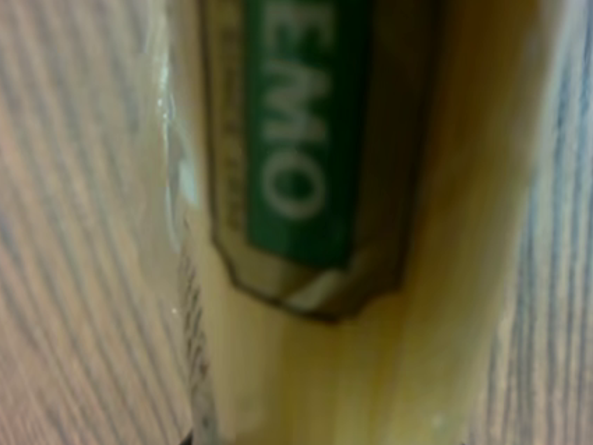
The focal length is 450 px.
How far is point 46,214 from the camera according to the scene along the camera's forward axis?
0.168 m

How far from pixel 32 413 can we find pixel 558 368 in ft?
0.714

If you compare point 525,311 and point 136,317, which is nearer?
point 525,311

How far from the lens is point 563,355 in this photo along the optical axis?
15.9cm

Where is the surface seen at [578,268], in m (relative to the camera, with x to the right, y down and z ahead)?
(0.095, 0.015, 0.147)

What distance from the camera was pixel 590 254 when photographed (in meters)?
0.145

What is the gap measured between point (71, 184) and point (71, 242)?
0.073 ft

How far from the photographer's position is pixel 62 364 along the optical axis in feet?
0.631

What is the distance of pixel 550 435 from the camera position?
172 mm

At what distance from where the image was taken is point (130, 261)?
0.170 metres

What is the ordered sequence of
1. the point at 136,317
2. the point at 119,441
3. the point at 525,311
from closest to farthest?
the point at 525,311 → the point at 136,317 → the point at 119,441

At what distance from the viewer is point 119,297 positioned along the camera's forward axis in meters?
0.177

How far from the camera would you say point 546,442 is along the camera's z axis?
174mm

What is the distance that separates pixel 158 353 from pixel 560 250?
0.153 meters

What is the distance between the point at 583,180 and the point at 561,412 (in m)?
0.092

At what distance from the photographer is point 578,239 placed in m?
0.143

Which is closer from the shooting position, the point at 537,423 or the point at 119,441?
the point at 537,423

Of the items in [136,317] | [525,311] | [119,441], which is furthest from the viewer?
[119,441]

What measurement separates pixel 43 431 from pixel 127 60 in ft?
0.551

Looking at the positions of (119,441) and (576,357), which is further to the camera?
(119,441)

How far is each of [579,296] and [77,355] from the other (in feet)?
0.632

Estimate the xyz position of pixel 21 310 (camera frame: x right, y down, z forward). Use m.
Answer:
(-0.109, 0.035, 0.185)

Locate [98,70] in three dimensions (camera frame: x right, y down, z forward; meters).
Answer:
(-0.063, -0.049, 0.147)
